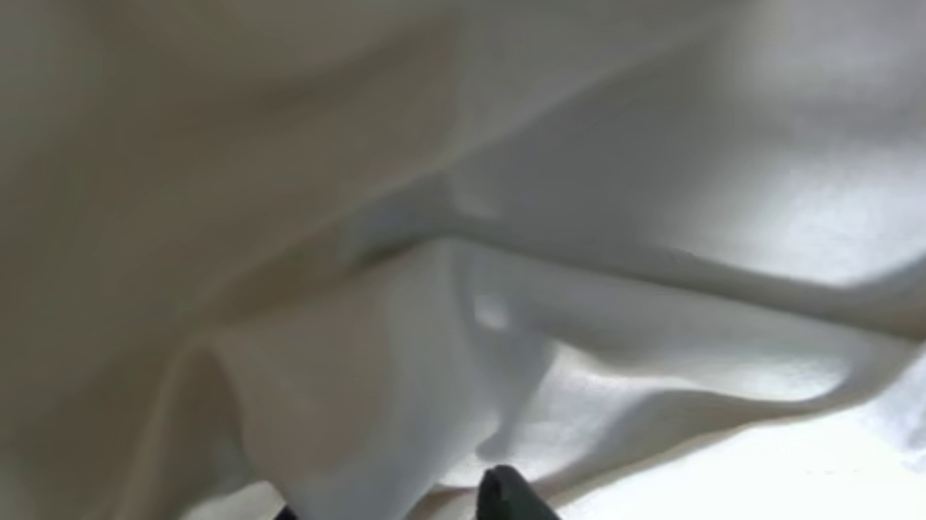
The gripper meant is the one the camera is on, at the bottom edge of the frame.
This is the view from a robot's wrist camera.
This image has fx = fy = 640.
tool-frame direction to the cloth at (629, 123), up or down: up
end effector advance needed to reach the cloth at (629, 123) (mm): 26
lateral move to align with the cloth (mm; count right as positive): 33
